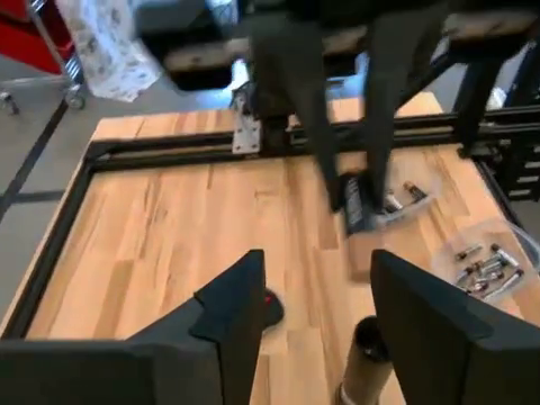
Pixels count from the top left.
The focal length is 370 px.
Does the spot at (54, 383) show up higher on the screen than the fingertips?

no

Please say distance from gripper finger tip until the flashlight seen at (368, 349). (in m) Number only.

0.197

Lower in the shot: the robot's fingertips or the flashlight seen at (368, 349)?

the flashlight seen at (368, 349)

